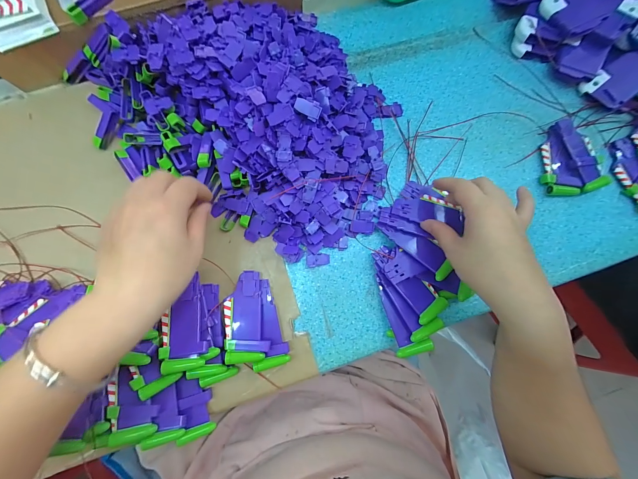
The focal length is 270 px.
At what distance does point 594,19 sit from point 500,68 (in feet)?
0.305

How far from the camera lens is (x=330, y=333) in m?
0.300

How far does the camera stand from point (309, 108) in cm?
27.7

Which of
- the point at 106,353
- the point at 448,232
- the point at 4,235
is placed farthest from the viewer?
the point at 4,235

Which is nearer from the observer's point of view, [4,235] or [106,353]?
[106,353]

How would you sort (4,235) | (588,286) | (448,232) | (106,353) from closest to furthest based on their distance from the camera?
1. (106,353)
2. (448,232)
3. (4,235)
4. (588,286)

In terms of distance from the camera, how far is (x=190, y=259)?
227 mm

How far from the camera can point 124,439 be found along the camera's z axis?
0.824 feet

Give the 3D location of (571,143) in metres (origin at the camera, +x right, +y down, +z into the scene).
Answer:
(0.291, -0.111, 0.314)

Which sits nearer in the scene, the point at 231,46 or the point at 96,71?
the point at 231,46

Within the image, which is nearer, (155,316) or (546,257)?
(155,316)

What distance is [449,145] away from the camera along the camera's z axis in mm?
328

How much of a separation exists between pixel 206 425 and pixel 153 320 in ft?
0.475

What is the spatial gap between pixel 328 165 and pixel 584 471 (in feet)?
1.191

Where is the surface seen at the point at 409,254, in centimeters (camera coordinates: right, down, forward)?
(9.6, 1.6, 29.0)

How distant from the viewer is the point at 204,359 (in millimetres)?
263

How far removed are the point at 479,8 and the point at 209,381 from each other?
55.2 centimetres

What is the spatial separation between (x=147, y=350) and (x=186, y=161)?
0.191m

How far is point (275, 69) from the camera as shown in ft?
0.884

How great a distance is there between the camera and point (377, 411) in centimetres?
36.8

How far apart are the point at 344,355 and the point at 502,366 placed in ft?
0.492

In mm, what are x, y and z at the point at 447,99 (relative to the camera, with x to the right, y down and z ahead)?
(159, -172, 337)

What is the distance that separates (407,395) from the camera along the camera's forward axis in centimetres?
41.7
